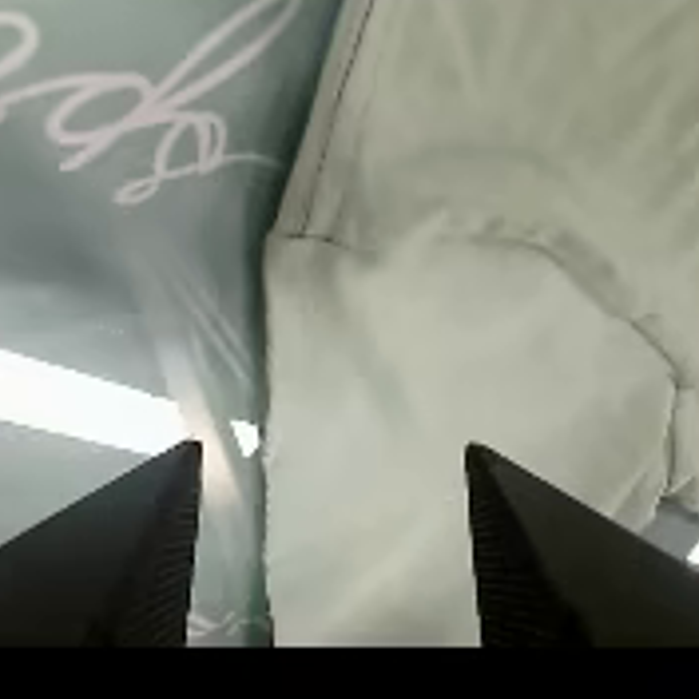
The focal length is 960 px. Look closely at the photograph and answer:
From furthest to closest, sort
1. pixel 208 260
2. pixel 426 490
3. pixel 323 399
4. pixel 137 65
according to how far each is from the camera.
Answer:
pixel 426 490, pixel 323 399, pixel 208 260, pixel 137 65

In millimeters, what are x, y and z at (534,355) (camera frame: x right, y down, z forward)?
(51, 2, 264)

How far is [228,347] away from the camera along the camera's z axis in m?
0.201

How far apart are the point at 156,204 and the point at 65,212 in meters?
0.017

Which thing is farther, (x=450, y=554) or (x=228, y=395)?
(x=450, y=554)

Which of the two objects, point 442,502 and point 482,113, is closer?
point 482,113

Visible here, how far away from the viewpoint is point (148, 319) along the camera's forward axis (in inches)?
7.27

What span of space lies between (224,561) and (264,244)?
9.7 cm

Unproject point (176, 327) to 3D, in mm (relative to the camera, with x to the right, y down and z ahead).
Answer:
(-34, -4, 190)

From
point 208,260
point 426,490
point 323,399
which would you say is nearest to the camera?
point 208,260

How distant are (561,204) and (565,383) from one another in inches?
2.75

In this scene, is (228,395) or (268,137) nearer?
(268,137)

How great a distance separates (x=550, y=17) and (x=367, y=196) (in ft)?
0.173

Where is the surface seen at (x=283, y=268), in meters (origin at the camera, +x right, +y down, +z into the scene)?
(-0.013, -0.017, 0.194)

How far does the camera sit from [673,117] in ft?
0.773

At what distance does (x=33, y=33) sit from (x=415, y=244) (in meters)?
0.097

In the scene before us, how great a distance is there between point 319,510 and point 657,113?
132 mm

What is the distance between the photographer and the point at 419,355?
236 millimetres

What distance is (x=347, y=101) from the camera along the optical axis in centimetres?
18.0

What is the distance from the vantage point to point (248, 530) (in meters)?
0.245

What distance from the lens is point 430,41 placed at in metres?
0.182

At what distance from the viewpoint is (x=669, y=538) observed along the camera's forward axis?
40.4cm

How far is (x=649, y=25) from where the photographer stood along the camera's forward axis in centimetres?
21.2
